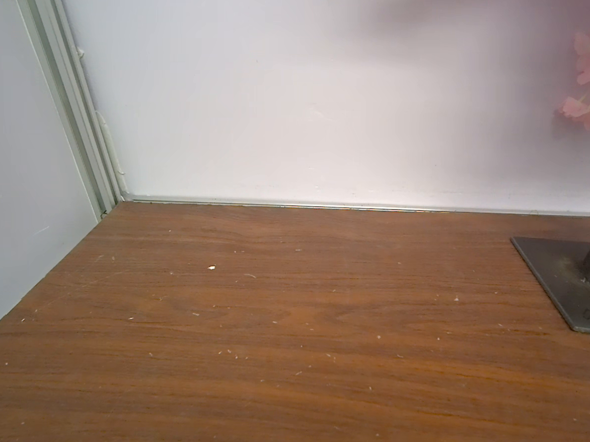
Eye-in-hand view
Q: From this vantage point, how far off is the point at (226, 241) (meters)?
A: Somewhere near 0.376 meters.
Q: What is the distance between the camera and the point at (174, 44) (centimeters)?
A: Roughly 41.4 centimeters from the viewpoint.
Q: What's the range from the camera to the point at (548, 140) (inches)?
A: About 17.1 inches.
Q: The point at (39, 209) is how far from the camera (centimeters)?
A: It's 37.2 centimeters away.
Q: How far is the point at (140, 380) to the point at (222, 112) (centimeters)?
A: Straight line: 31.8 centimeters.
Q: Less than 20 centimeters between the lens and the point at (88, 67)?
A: no
